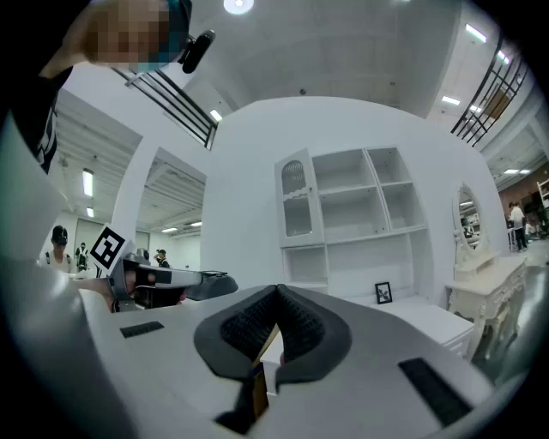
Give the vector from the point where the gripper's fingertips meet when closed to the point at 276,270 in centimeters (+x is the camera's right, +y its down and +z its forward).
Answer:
(1.0, 39.9, 101.4)

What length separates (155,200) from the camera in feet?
8.523

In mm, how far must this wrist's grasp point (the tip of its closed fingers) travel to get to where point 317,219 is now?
747

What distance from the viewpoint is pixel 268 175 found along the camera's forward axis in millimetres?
1369

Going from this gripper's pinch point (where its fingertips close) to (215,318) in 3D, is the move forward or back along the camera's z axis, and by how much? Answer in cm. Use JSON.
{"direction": "back", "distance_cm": 5.1}

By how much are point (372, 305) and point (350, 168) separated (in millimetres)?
1143

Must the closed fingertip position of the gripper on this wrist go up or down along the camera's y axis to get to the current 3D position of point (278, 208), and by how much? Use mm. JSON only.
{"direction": "up", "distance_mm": 132}

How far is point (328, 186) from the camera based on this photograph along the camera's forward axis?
3.596 feet

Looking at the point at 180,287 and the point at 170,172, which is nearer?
the point at 180,287

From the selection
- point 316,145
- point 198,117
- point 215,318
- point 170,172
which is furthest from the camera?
point 198,117

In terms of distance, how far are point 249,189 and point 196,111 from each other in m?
2.645

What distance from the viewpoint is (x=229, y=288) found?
897 millimetres

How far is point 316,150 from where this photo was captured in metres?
1.225

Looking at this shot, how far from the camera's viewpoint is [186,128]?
1955 mm

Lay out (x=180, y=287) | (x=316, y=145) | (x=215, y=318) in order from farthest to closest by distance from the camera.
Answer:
(x=316, y=145) > (x=180, y=287) > (x=215, y=318)

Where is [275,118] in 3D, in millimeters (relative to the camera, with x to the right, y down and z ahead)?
(-7, -1430, 1576)

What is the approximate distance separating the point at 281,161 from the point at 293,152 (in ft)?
1.393

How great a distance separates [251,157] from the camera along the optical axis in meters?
1.537

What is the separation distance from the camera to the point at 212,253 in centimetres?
144.0

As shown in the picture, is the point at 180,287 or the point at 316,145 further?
the point at 316,145

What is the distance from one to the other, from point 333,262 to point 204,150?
2.412m

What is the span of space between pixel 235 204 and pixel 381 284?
1.587 metres

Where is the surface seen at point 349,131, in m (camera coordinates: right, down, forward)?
(0.782, -0.944, 1.132)

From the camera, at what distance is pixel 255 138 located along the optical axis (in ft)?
5.278

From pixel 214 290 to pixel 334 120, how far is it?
6.701 ft

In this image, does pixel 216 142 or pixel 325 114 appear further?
pixel 216 142

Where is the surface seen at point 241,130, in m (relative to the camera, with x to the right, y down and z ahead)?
(-0.547, -1.403, 1.787)
